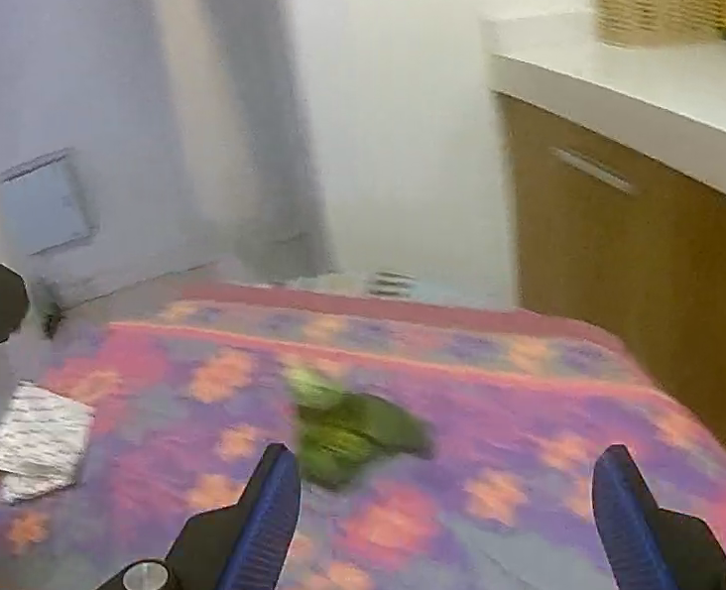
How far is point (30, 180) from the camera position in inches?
76.10

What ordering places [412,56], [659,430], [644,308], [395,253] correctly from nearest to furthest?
[659,430] < [644,308] < [412,56] < [395,253]

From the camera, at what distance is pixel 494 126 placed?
0.778 m

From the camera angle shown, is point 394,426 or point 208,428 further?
point 208,428

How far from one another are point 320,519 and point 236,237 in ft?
2.791

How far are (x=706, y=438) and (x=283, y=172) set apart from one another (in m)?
0.923

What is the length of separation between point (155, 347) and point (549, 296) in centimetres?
53.1

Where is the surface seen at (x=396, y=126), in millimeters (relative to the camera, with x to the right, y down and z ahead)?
(38, -210, 745)

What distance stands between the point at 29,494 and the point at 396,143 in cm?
58.0

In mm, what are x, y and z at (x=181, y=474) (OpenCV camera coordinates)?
(-113, 107, 350)

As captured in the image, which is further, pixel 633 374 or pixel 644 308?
pixel 644 308

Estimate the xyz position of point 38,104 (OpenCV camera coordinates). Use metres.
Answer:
(-1.160, -0.662, 1.862)

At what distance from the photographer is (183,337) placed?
1.587ft

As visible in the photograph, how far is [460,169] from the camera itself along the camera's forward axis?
793 mm

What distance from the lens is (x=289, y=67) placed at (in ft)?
2.382

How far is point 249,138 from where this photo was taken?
40.91 inches

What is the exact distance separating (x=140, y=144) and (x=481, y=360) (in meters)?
1.939

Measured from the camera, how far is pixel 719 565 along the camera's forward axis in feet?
0.238

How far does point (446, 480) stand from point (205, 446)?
0.510 ft

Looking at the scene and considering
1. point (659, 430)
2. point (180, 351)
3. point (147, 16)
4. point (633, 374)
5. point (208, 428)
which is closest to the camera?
point (659, 430)

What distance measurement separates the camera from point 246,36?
37.78 inches

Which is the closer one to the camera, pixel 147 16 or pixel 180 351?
pixel 180 351

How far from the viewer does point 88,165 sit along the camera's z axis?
6.556ft
